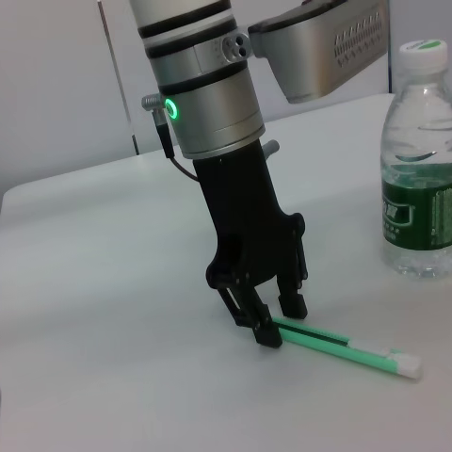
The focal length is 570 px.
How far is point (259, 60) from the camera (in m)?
0.832
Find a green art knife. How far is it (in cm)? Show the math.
Location: (348, 349)
Edge pixels: (279, 328), (420, 370)
Size in pixels = √((420 - 279)² + (370 - 328)²) = 147 px
Real size ≈ 10.1 cm
Depth = focal length × real size / size in pixels = 570 × 10.1 / 147 = 39.2 cm
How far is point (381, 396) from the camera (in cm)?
36.2
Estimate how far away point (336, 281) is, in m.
0.478
